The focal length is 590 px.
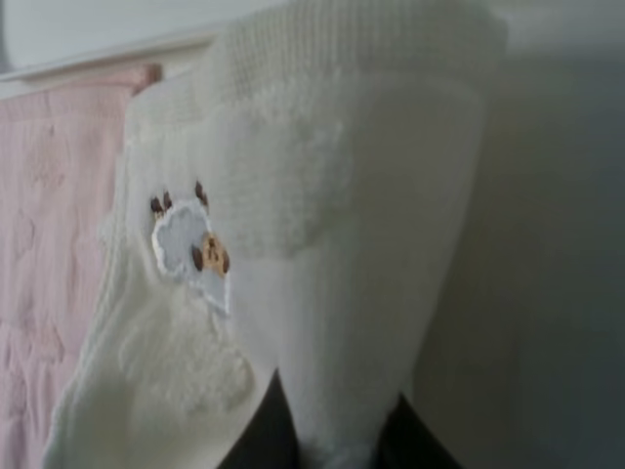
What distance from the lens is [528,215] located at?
13.1cm

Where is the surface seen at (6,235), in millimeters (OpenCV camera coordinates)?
(-164, 0, 320)

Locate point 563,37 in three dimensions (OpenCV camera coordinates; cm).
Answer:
(5.2, -4.1, 12.5)

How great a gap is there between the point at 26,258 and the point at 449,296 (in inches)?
9.43

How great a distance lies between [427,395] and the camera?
151mm

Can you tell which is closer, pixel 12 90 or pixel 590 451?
pixel 590 451

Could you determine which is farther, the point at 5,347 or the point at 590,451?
the point at 5,347

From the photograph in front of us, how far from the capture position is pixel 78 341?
26.6 cm

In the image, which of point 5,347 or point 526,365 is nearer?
point 526,365

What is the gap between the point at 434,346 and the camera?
149 millimetres

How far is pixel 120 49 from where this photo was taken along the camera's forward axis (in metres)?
0.24

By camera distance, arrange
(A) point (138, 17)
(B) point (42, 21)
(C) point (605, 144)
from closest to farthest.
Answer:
(C) point (605, 144) → (A) point (138, 17) → (B) point (42, 21)

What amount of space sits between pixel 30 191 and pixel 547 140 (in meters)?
0.26

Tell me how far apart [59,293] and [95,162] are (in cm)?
6.8

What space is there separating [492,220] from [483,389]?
4.0 cm

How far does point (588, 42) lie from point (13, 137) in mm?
284

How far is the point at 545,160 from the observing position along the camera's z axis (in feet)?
0.42

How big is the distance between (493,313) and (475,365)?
0.55 inches

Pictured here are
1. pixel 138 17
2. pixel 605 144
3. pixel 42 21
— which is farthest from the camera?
pixel 42 21

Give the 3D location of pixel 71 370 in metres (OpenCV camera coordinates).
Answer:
(-0.110, 0.061, 0.272)

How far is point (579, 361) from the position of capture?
0.13 m

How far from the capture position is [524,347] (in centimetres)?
13.3

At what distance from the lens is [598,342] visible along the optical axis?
0.12 metres
